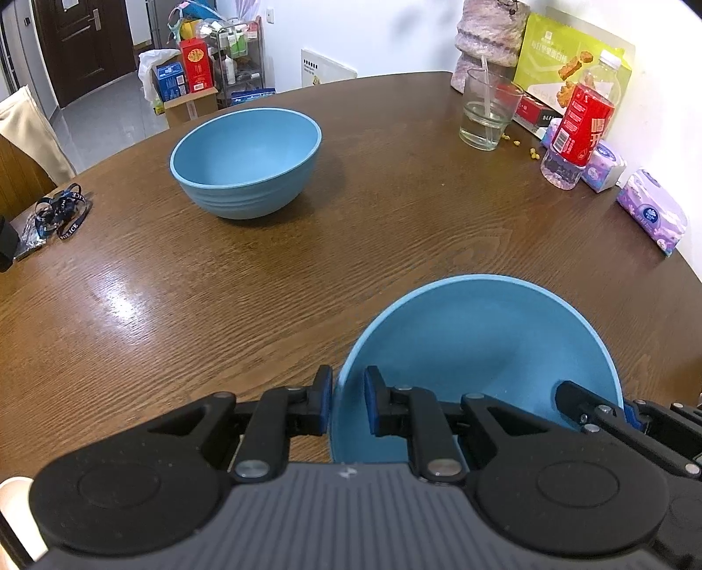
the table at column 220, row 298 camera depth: 0.263 meters
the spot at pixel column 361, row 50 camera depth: 0.877 meters
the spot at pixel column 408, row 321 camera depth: 0.171 meters
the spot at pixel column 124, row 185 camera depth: 0.347 meters
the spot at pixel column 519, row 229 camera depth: 0.333 meters
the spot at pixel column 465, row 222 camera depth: 0.331 meters
